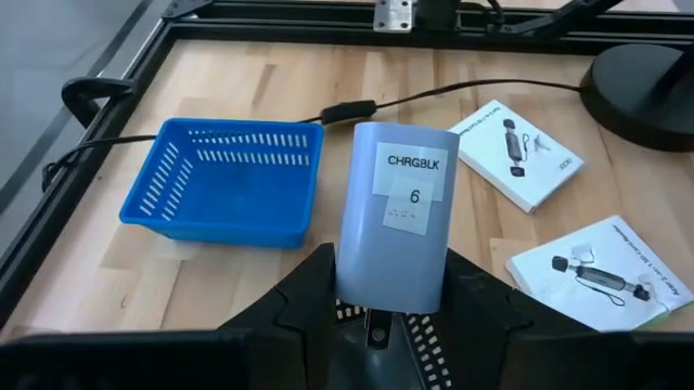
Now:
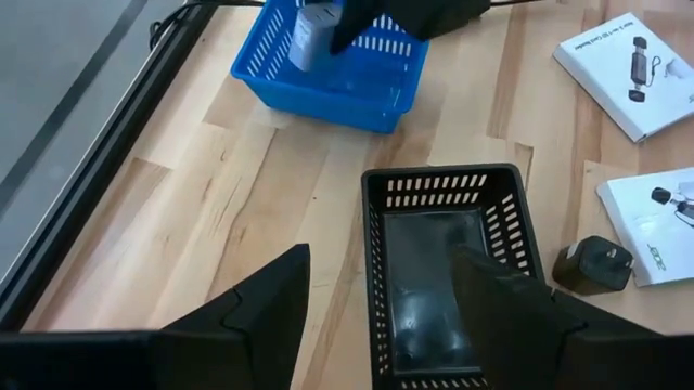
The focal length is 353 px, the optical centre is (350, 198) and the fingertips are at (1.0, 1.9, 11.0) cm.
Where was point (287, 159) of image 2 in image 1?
[197, 291]
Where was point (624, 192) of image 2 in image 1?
[527, 266]
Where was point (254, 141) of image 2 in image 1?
[158, 278]
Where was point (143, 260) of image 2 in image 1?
out of view
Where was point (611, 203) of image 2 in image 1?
[519, 278]
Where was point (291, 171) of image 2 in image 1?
[202, 303]
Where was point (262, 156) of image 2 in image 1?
[169, 294]
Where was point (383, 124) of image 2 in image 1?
[292, 240]
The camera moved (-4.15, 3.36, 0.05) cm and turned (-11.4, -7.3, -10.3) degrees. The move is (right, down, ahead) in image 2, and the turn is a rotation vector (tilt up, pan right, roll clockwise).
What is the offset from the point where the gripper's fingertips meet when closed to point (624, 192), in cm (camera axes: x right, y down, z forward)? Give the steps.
In image 1: (527, 266)
Lens distortion: small
With the camera's turn undone = (527, 266) rotated by (11.4, 7.3, 10.3) degrees = (571, 233)
Shift in x = 571 − 624 = -53 px
Pixels from centre = 571 − 350 = 221 px
Depth = (focal length × move right − pixels from centre × move ahead) / shift = (353 × (-4.15) − 221 × 0.05) / (-53) = (-1464.95 − 11.05) / (-53) = -1476 / (-53) = 27.8 cm
Right of the camera ≈ 21.9 cm
Down from the camera ≈ -0.5 cm
From the fingertips = (right, down, depth) − fingertips = (21.9, -0.5, 27.8) − (1.0, 1.9, 11.0) = (20.9, -2.4, 16.8) cm
Is that point where the fingertips would close? no
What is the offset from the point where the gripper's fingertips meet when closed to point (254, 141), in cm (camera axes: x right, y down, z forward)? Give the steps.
In image 1: (158, 278)
Lens distortion: small
With the camera's turn undone = (158, 278) rotated by (11.4, 7.3, 10.3) degrees = (211, 175)
Shift in x = 211 − 254 = -43 px
Pixels from centre = 211 − 350 = -139 px
Depth = (focal length × move right − pixels from centre × move ahead) / shift = (353 × (-4.15) − (-139) × 0.05) / (-43) = (-1464.95 − (-6.95)) / (-43) = -1458 / (-43) = 33.9 cm
Right of the camera = (x − centre x) × depth / focal length = (254 − 350) × 33.9 / 353 = -9.2 cm
Down from the camera = (y − centre y) × depth / focal length = (141 − 198) × 33.9 / 353 = -5.5 cm
From the fingertips = (right, down, depth) − fingertips = (-9.2, -5.5, 33.9) − (1.0, 1.9, 11.0) = (-10.2, -7.4, 22.9) cm
Is that point where the fingertips would close? no
